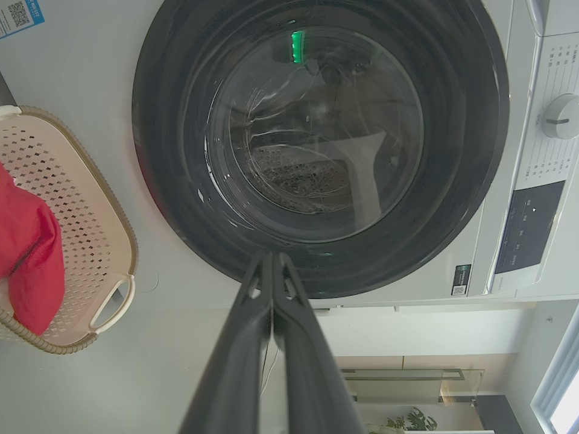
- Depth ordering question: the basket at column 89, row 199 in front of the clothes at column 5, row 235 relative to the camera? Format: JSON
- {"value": false}
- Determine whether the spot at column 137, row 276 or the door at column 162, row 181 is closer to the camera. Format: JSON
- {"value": "door at column 162, row 181"}
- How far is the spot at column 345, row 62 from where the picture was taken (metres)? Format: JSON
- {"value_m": 0.396}
